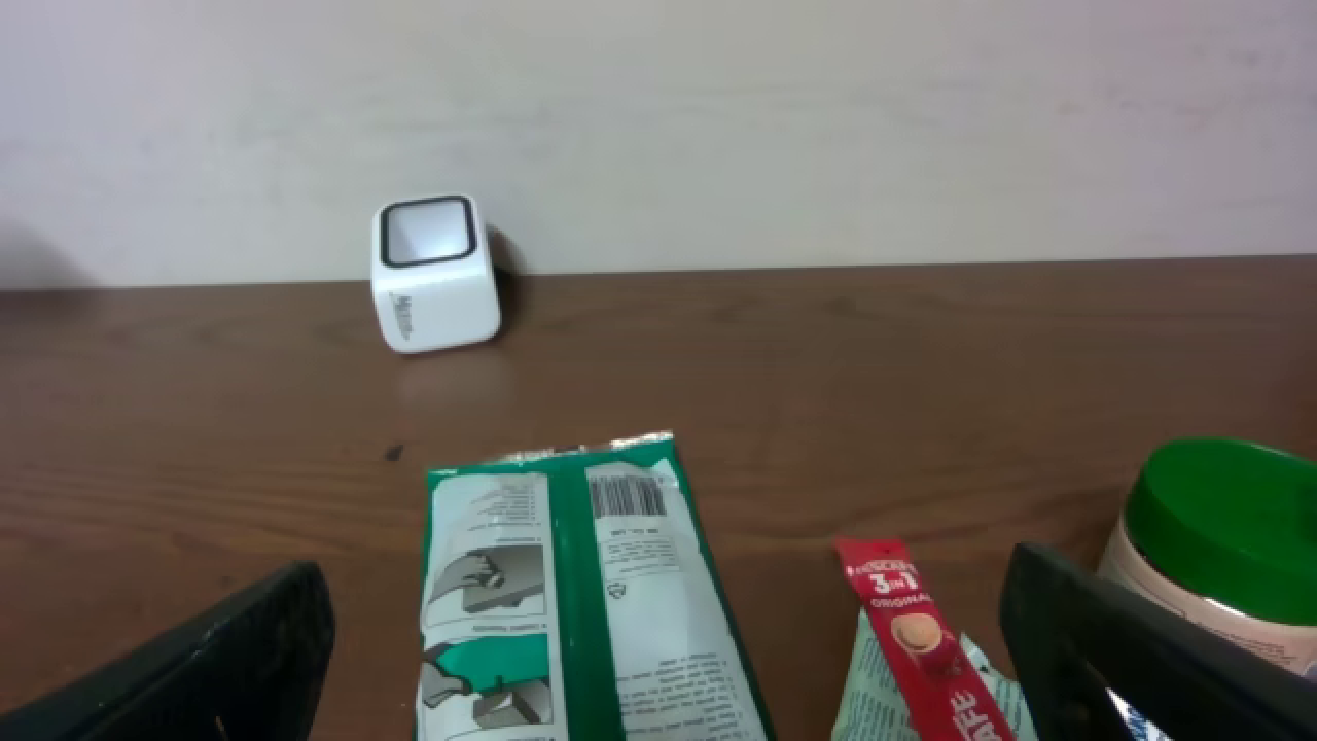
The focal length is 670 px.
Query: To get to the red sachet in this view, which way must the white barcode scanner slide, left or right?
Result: right
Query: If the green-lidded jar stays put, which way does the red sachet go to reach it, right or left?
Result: right
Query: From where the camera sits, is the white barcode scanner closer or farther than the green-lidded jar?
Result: farther
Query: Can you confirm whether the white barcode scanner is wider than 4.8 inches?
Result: Nope.
